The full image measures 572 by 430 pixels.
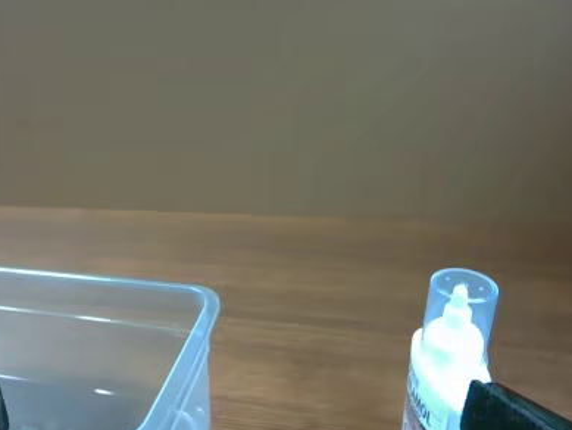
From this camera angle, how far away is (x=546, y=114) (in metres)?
0.56

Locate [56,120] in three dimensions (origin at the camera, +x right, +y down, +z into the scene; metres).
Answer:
(-0.307, -0.127, 0.617)

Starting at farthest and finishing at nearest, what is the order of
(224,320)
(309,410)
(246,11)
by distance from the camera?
(246,11), (224,320), (309,410)

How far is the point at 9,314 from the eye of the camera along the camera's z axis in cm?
32.3

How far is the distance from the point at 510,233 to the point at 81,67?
1.841 feet

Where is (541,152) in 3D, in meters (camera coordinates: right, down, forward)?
(0.294, -0.072, 0.575)

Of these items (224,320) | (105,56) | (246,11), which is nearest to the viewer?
(224,320)

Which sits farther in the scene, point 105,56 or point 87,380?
point 105,56

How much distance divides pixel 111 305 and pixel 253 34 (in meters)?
0.37

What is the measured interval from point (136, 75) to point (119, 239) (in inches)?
8.02

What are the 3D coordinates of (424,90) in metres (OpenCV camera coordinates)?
(0.155, -0.141, 0.558)

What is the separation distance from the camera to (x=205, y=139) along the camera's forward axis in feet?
2.00

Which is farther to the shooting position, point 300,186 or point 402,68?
point 300,186

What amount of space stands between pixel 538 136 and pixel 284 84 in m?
0.30

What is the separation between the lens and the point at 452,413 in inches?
8.95

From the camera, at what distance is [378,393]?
348 mm

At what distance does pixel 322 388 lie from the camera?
0.35 metres

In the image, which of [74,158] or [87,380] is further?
[74,158]

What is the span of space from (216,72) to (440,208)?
1.060 ft

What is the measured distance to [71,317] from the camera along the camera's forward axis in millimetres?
316

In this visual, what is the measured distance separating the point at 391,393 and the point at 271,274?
190 mm

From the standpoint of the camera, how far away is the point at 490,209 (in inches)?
24.03

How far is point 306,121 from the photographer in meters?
0.59
